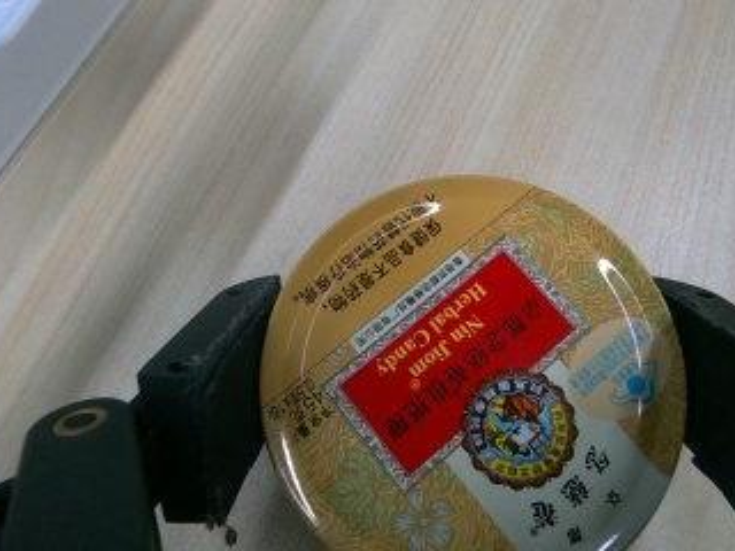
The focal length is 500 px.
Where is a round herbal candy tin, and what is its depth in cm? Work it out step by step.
Location: (474, 373)
Edge pixels: (262, 363), (681, 363)
Apparent size = 681 - 262 = 419 px
Real size ≈ 6.4 cm
Distance = focal length × real size / apparent size = 500 × 6.4 / 419 = 7.6 cm
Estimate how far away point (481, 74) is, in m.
0.127
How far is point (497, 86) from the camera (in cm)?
12.6
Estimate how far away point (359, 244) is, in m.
0.078
